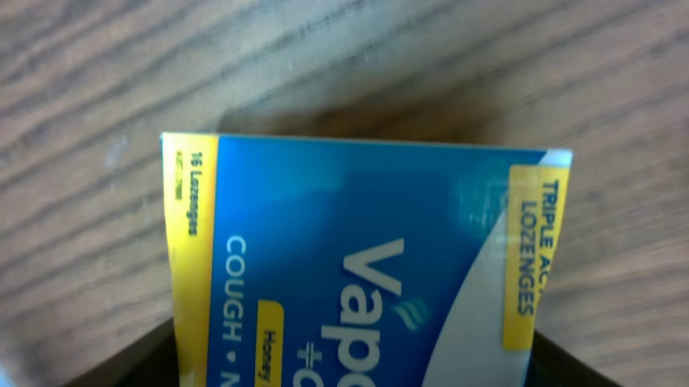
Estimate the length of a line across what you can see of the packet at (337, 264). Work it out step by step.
Physical size ≈ 7.4 cm
Endpoints: (171, 259), (549, 271)
Size in pixels = √((549 − 171)² + (271 − 259)²) = 378 px
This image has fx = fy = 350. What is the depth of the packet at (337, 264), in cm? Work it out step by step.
Depth = focal length × physical size ÷ size in pixels = 350 × 7.4 ÷ 378 = 6.9 cm
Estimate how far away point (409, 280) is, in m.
0.07
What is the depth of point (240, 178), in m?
0.07
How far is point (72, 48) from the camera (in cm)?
9.3
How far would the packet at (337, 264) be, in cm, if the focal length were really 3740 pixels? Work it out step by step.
Depth = focal length × physical size ÷ size in pixels = 3740 × 7.4 ÷ 378 = 73.2 cm
